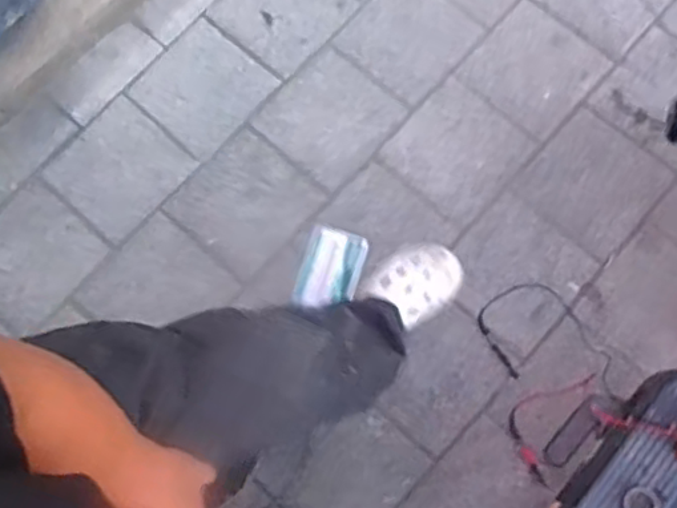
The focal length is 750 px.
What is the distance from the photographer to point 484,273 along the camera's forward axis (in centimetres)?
133.2

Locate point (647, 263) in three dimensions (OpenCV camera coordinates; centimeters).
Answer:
(55.2, 1.7, 132.3)

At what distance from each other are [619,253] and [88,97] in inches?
39.93

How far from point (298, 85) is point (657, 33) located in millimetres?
699

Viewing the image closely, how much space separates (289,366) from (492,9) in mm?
954

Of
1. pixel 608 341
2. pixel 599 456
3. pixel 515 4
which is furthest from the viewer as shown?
pixel 515 4

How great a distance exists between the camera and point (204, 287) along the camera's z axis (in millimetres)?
1337

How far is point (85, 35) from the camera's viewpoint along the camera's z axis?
1386 mm

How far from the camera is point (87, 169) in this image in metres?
1.406

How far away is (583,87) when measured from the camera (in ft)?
4.561

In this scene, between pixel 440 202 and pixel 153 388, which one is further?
pixel 440 202

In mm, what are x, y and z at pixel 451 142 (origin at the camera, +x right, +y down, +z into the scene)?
(212, -208, 1390)

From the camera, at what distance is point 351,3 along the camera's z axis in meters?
1.442

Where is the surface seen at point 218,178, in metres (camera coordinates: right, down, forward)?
(-0.218, -0.139, 1.378)

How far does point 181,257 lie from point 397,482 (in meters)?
0.547

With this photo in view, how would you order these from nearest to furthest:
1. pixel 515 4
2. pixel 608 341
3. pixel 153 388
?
pixel 153 388 → pixel 608 341 → pixel 515 4

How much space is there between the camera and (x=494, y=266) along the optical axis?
133.1 cm

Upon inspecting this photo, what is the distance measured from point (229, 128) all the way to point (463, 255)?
493 millimetres

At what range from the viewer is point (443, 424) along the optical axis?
1.300 meters

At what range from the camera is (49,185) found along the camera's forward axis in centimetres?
140.9

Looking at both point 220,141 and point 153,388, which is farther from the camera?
point 220,141

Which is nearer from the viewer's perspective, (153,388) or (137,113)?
(153,388)

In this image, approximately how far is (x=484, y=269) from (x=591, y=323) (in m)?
0.206
